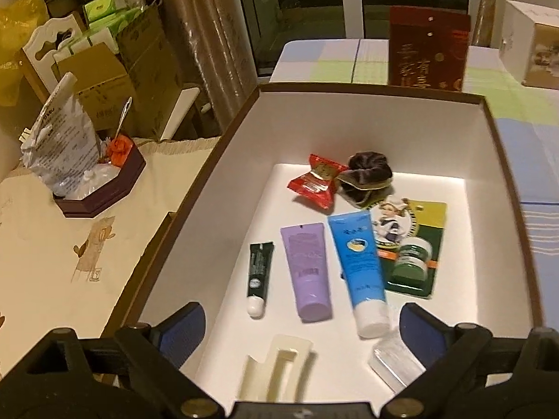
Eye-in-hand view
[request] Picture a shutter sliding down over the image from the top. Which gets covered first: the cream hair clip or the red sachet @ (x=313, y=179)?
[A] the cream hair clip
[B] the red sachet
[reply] [B]
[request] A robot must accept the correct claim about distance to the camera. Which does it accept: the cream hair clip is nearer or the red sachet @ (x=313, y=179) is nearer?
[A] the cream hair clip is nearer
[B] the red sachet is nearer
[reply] [A]
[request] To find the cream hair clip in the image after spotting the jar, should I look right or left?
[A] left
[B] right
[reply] [A]
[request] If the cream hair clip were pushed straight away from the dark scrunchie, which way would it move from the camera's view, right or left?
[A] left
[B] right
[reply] [A]
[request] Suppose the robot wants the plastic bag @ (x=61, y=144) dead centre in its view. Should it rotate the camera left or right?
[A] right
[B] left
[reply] [B]
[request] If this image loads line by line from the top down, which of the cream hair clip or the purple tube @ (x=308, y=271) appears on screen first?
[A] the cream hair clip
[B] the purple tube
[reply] [B]
